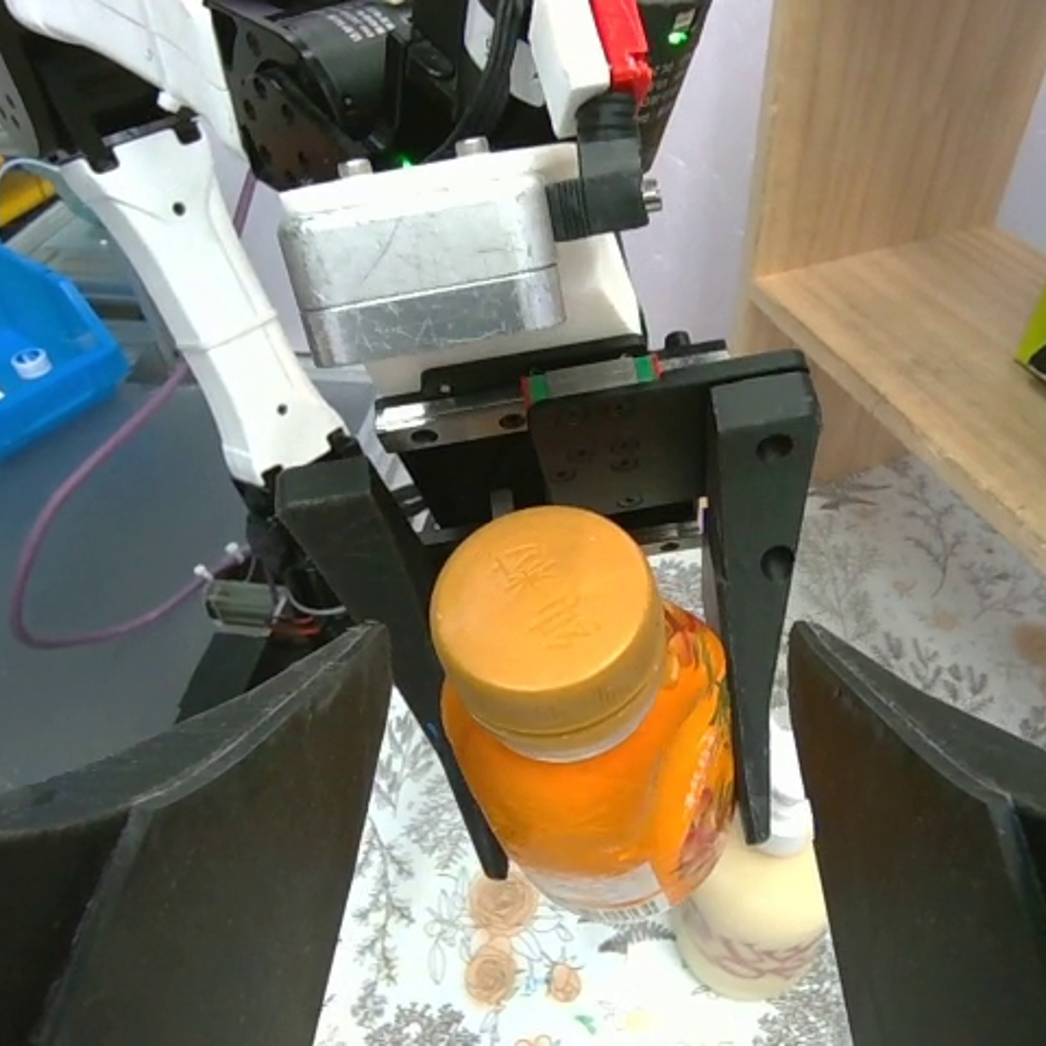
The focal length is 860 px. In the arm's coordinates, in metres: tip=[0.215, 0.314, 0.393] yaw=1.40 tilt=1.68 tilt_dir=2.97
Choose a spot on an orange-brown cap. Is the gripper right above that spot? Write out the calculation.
Orange-brown cap: pixel (545, 615)
Spot straight below the gripper: (587, 642)
Error right in the picture ≈ -0.007 m
Error up in the picture ≈ -0.003 m
Picture right, in the arm's axes = (cos(yaw), sin(yaw)) = (cos(1.40), sin(1.40)) = (0.170, 0.985)
Picture up, in the arm's axes = (-sin(yaw), cos(yaw)) = (-0.985, 0.170)
Move = error right × picture right + error up × picture up = -0.007 × (0.170, 0.985) + (-0.003) × (-0.985, 0.170) = (0.002, -0.007) m
Target = tip + move = (0.215, 0.314) + (0.002, -0.007) = (0.217, 0.307) m
Length of the move = √(0.002² + (-0.007)²) = 0.007 m
Lined up (within 0.02 m)? 0.007 < 0.02, so yes
